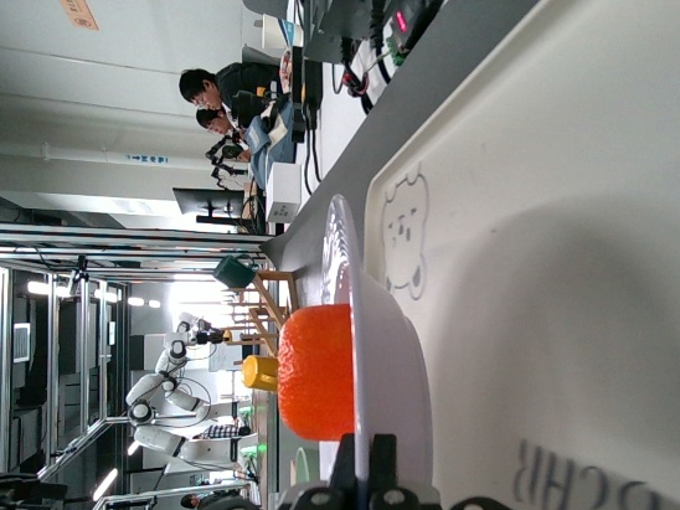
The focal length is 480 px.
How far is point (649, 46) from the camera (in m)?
0.148
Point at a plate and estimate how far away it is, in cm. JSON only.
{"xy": [391, 381], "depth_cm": 16.6}
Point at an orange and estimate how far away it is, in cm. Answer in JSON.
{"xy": [317, 369], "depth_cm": 18.5}
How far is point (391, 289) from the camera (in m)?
0.396
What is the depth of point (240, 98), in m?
1.288
